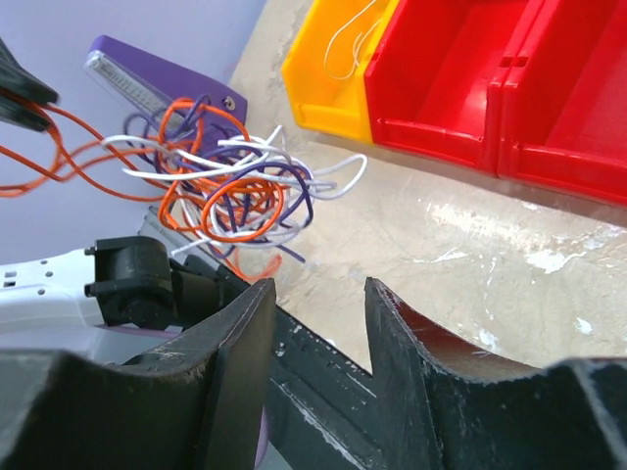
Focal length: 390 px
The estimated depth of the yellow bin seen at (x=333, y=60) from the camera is 42 centimetres.
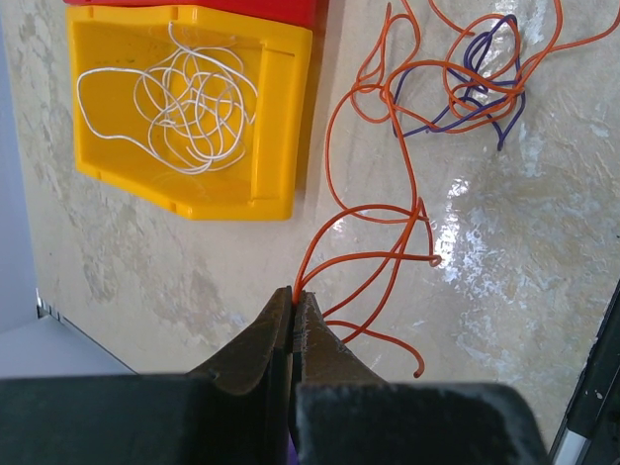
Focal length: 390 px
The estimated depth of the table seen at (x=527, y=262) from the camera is 21 centimetres.
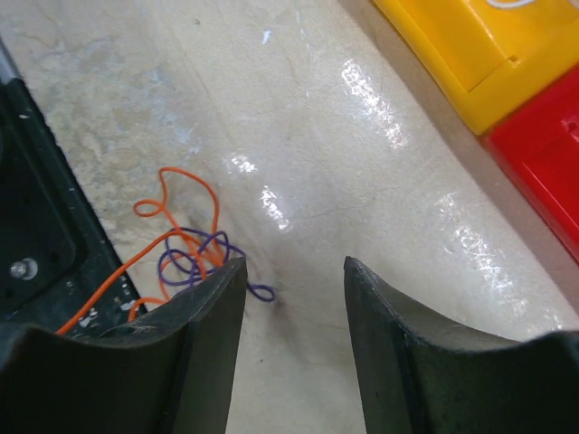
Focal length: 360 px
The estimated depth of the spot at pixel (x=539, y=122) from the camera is 12 centimetres.
